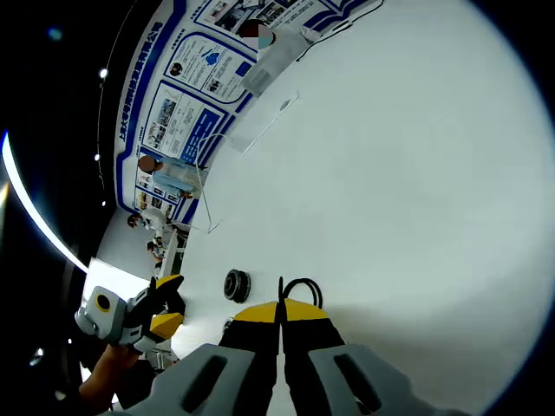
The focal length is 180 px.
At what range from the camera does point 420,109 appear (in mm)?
107

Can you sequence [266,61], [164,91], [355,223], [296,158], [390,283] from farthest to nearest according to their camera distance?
1. [164,91]
2. [266,61]
3. [296,158]
4. [355,223]
5. [390,283]

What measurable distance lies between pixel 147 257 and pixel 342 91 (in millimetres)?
4591

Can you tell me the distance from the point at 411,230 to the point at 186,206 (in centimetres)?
384.4

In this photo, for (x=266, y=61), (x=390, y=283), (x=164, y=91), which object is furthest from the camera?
(x=164, y=91)

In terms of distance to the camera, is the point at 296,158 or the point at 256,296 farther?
the point at 296,158

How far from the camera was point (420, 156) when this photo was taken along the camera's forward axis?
102mm

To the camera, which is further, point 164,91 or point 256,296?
point 164,91

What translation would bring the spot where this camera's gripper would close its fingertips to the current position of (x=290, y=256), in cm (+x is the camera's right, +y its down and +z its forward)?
(0.5, -2.1, 5.3)

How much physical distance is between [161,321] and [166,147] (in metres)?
2.888

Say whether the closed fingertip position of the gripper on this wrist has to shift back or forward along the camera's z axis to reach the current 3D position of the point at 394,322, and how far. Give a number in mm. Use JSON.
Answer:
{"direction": "back", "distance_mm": 47}

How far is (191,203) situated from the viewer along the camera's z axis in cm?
330.4

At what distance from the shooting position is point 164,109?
5.767 feet

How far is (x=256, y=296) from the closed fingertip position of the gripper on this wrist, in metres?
0.084

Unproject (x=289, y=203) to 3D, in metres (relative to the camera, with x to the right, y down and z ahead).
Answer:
(0.009, -0.014, 0.217)

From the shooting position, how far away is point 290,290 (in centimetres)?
15.8

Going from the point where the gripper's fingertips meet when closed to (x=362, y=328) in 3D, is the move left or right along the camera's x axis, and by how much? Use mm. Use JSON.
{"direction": "right", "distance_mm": 47}

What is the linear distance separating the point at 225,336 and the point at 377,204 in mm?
126

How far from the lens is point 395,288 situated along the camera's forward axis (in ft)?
0.290

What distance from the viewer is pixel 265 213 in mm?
254

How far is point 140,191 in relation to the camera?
293.1cm

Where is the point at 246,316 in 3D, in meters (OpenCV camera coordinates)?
(-0.017, 0.051, 0.081)

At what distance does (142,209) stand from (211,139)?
2.674m

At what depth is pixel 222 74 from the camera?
1531 millimetres

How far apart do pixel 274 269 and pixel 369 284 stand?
0.108 meters

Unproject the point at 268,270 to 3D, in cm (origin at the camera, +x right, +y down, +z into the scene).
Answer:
(-1.4, 6.2, 19.6)
